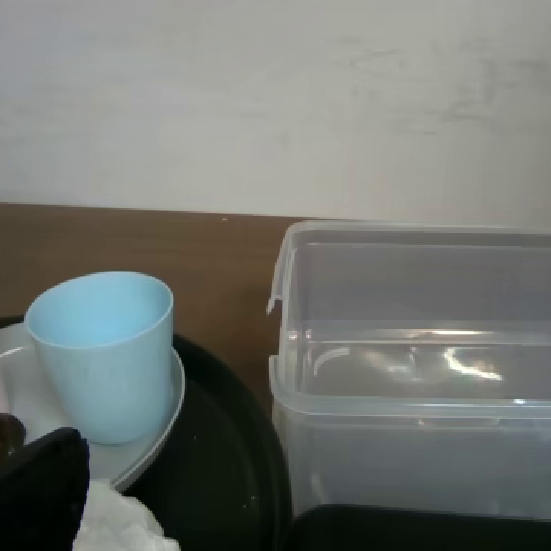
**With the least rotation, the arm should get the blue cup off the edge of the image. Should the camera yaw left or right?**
right

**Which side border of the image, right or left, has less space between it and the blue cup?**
left

